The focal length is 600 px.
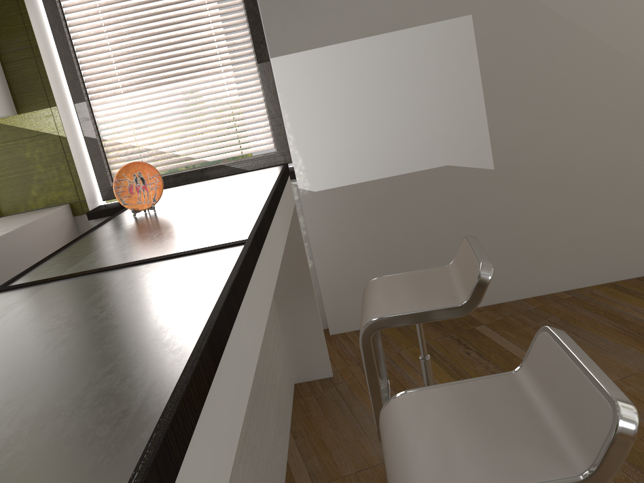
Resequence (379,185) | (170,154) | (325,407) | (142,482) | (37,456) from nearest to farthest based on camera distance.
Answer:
(142,482)
(37,456)
(325,407)
(379,185)
(170,154)

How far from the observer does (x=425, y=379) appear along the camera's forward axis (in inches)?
82.5

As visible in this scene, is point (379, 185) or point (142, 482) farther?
point (379, 185)

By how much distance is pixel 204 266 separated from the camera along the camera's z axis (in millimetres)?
1318

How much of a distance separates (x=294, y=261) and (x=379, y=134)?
0.91m

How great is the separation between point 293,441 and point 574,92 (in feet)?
7.75

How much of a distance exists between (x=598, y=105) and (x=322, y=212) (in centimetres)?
164

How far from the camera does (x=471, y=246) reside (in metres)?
2.00

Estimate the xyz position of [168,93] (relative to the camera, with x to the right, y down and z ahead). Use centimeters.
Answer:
(-91, -88, 361)

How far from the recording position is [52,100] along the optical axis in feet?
11.2

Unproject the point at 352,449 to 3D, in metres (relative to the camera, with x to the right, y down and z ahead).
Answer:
(0.13, 0.86, 2.49)

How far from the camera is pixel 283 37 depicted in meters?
3.23

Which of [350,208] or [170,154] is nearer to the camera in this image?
[350,208]

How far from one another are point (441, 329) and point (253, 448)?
5.70 ft

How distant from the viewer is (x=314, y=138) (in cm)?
336

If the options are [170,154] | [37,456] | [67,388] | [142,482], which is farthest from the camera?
[170,154]

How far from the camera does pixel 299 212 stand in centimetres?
359

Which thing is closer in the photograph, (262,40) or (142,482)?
(142,482)

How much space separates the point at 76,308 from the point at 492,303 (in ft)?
9.35

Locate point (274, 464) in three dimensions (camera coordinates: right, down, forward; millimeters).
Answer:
(-176, 831, 2239)

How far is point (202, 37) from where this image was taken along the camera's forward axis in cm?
352

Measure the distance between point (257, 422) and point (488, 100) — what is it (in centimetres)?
218

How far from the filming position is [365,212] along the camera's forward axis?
11.4 ft
